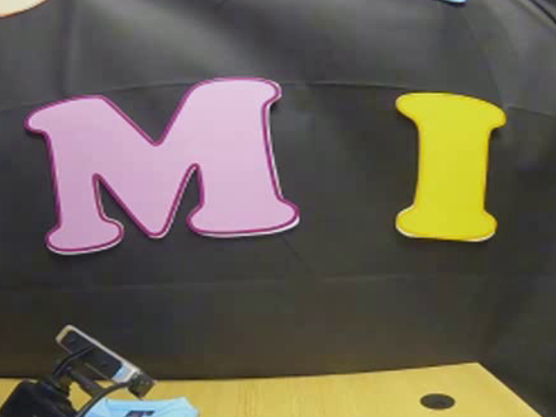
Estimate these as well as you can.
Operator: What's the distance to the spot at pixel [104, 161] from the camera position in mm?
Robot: approximately 477 mm
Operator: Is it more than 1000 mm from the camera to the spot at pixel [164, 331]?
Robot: no
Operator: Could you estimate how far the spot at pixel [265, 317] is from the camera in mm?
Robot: approximately 573 mm
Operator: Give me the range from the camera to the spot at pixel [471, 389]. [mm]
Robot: approximately 521 mm
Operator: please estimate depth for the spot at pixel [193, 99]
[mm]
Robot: approximately 469 mm
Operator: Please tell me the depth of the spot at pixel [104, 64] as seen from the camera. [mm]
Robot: approximately 444 mm
